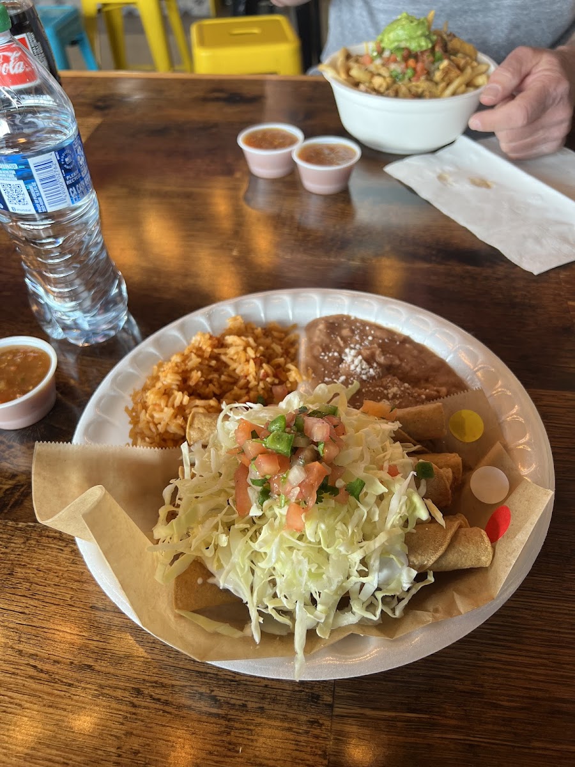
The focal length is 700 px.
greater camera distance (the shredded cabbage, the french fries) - The french fries
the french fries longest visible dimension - 14.9 cm
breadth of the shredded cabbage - 14.1 cm
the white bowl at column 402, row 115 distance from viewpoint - 63.1 cm
